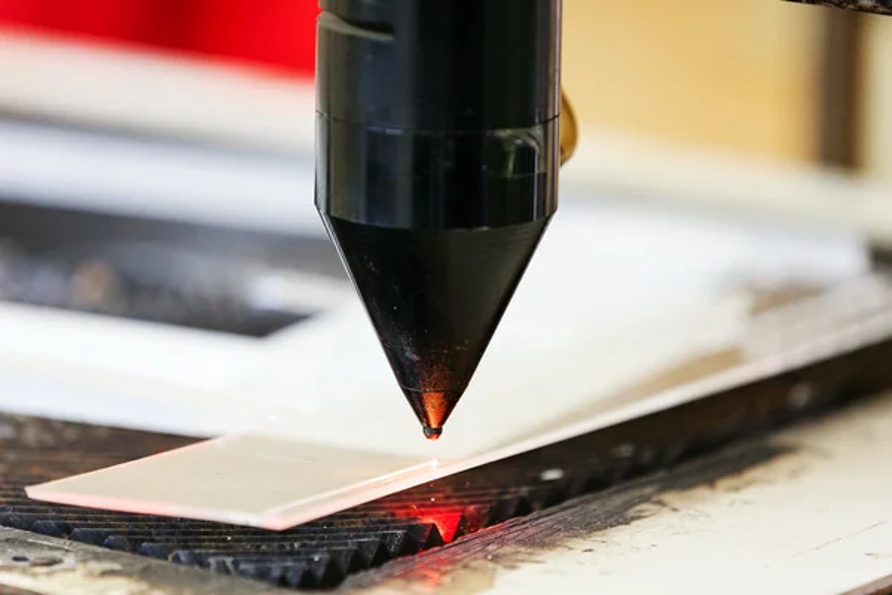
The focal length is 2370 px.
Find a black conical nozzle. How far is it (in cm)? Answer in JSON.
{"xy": [434, 301], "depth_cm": 27.1}
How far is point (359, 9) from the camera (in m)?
0.265
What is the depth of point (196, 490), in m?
0.299
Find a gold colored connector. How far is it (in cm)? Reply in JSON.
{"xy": [567, 130], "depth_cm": 29.8}
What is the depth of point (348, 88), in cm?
26.7
